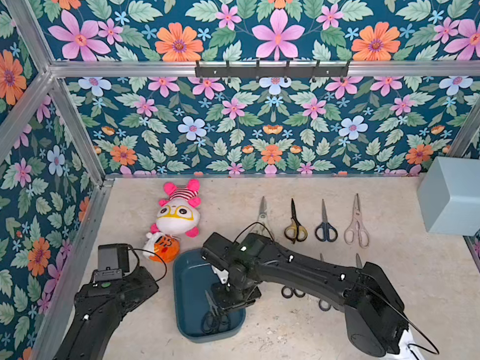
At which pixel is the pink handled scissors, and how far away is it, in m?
(357, 232), 1.086 m
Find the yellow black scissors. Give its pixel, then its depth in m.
(296, 231), 1.074 m
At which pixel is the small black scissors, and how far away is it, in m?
(326, 231), 1.081 m
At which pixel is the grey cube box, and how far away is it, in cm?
(457, 196), 96.9 cm
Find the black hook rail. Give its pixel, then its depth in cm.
(228, 72), 94.2 cm
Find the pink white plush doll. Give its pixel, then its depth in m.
(177, 215), 1.031 m
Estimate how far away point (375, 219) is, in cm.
111.7
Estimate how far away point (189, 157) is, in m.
1.218
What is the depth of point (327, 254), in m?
1.061
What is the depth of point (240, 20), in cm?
87.2
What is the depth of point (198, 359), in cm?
86.0
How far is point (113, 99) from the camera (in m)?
1.043
